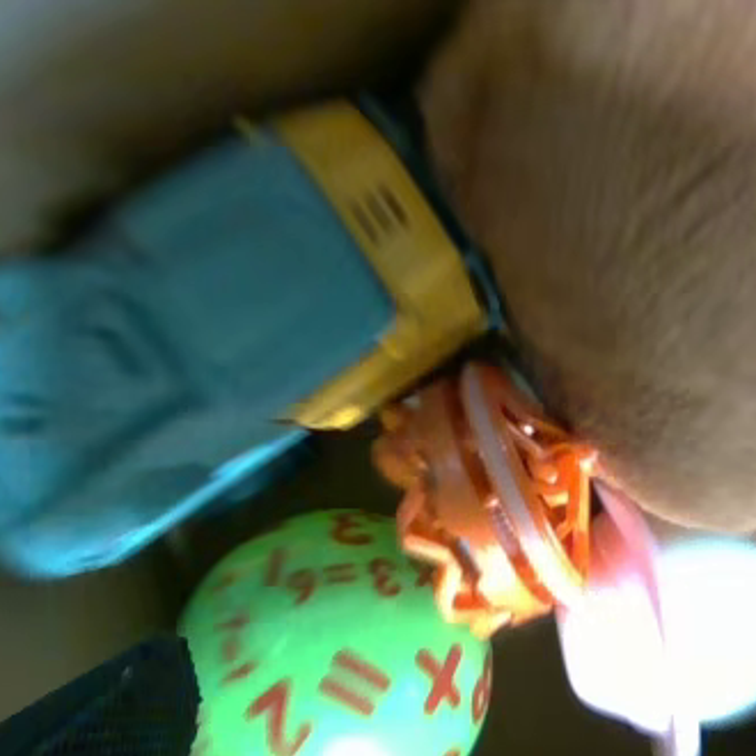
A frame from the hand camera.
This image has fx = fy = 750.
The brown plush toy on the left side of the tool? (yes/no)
no

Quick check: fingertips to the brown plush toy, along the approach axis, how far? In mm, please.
28

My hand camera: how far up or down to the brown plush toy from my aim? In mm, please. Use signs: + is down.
-60

